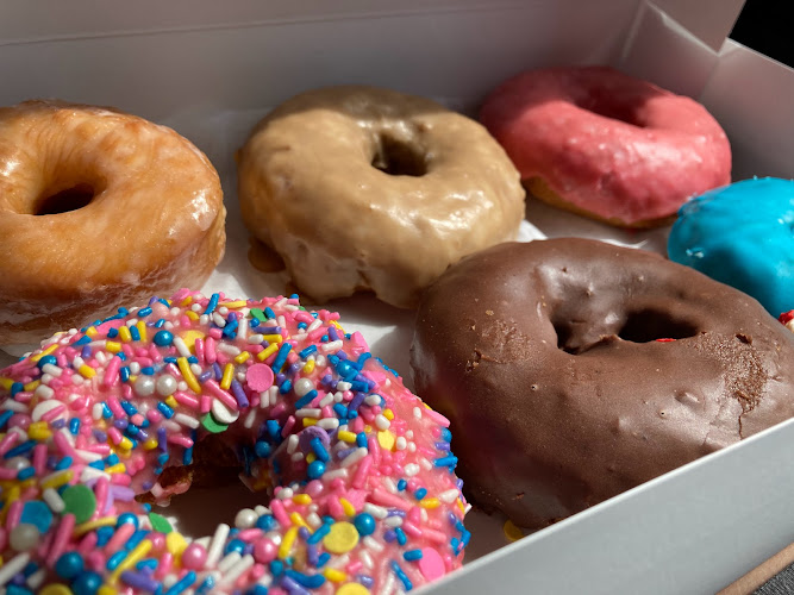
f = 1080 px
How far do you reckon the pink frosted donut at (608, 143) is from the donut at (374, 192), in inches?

3.9

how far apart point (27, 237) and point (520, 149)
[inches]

7.1

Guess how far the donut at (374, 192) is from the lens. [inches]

13.5

